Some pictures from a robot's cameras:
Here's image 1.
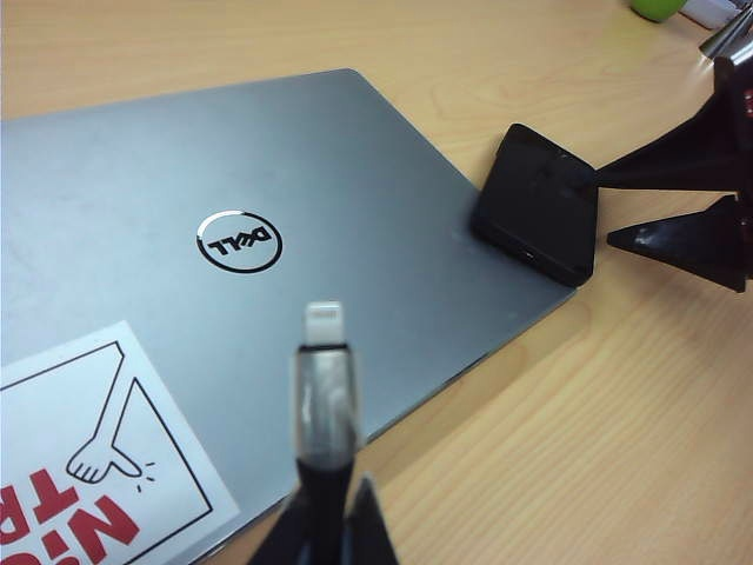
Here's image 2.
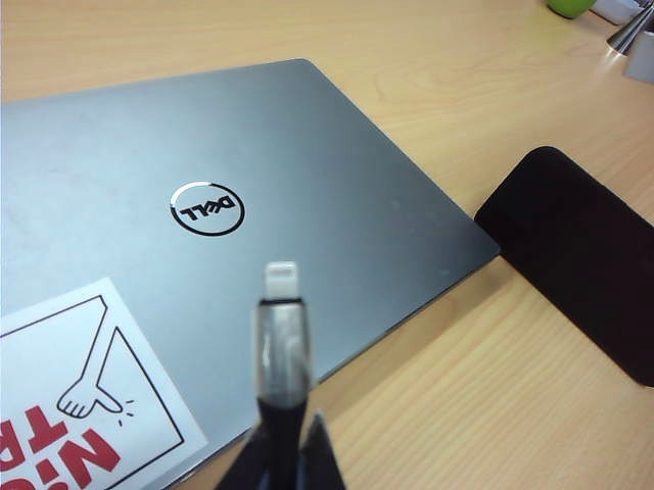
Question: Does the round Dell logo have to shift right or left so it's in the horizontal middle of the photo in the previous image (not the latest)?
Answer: Right

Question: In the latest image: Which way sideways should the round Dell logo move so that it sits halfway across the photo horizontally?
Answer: Right

